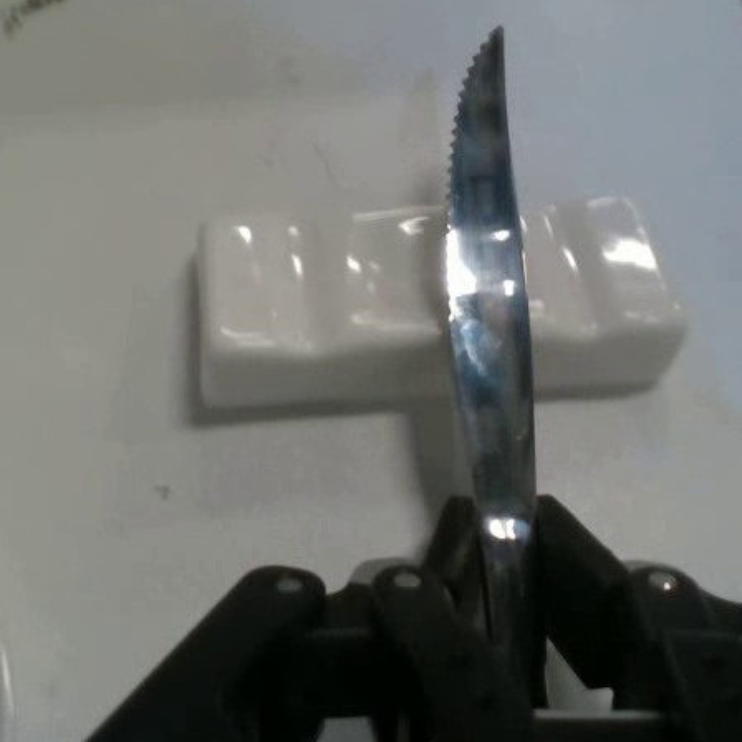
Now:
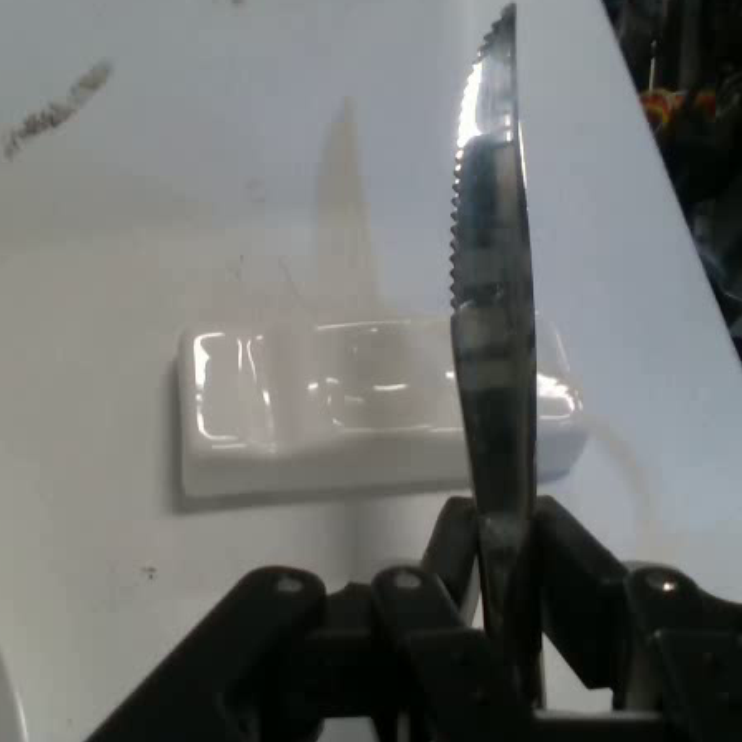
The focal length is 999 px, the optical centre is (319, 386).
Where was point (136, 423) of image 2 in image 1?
[149, 325]
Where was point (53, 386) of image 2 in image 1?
[55, 284]
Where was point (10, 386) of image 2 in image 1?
[6, 283]
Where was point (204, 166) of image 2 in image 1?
[229, 43]
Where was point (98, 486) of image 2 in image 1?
[105, 394]
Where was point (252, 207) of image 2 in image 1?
[283, 89]
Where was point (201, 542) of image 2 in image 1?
[223, 459]
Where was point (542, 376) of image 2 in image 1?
[624, 267]
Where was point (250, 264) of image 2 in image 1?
[281, 151]
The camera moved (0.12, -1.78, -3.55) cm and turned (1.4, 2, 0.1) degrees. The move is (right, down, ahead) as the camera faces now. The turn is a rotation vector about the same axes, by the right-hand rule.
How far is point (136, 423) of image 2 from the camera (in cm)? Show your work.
Match in image 1: (149, 325)
Lens distortion: small
Without the rotation = (149, 325) rotated by (-1.4, -2, -0.1) degrees = (113, 349)
Shift in y = 349 − 423 = -74 px
Pixels from centre = 349 − 386 = -37 px
Depth = (focal length × move down − pixels from centre × move ahead) / shift = (999 × (-1.78) − (-37) × (-3.55)) / (-74) = (-1778.22 − 131.35) / (-74) = -1909.57 / (-74) = 25.8 cm
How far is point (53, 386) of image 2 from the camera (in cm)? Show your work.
Match in image 1: (55, 284)
Lens distortion: small
Without the rotation = (55, 284) rotated by (-1.4, -2, -0.1) degrees = (18, 308)
Shift in y = 308 − 386 = -78 px
Pixels from centre = 308 − 386 = -78 px
Depth = (focal length × move down − pixels from centre × move ahead) / shift = (999 × (-1.78) − (-78) × (-3.55)) / (-78) = (-1778.22 − 276.9) / (-78) = -2055.12 / (-78) = 26.3 cm
